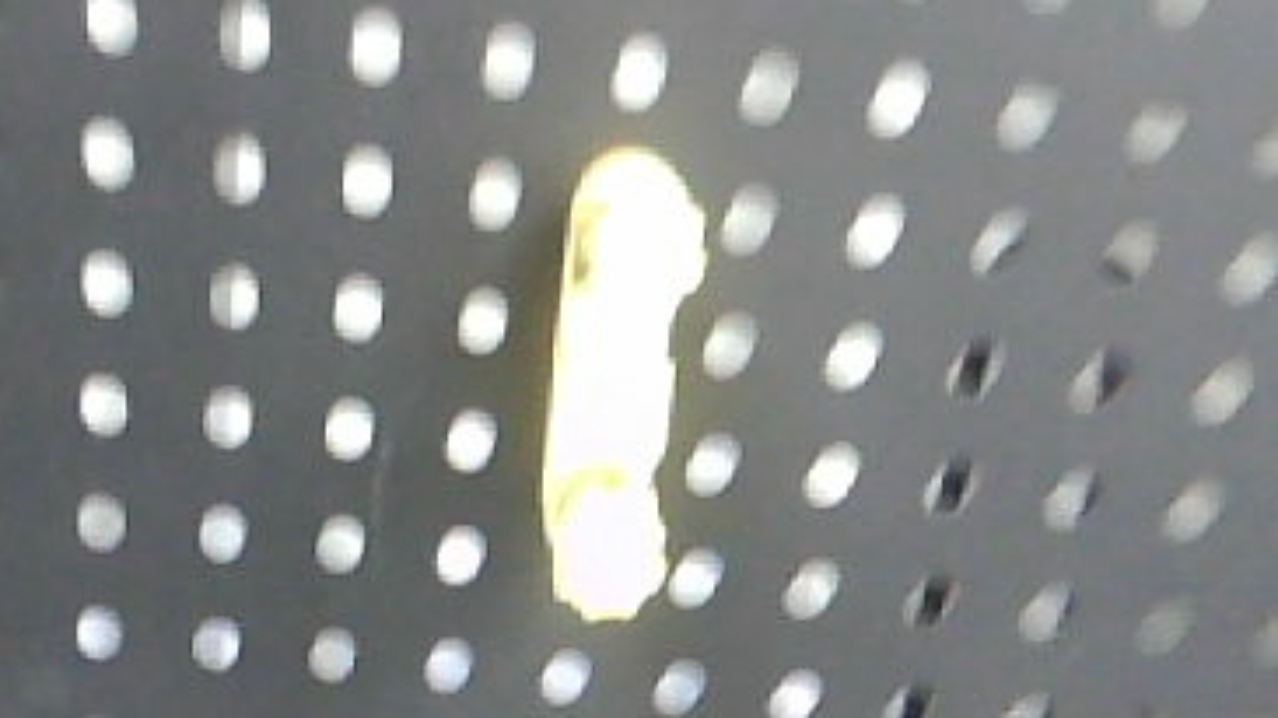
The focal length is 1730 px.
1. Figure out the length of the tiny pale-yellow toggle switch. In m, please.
0.061 metres
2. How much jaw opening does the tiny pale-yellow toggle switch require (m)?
0.015 metres
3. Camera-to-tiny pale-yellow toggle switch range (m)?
0.213 metres
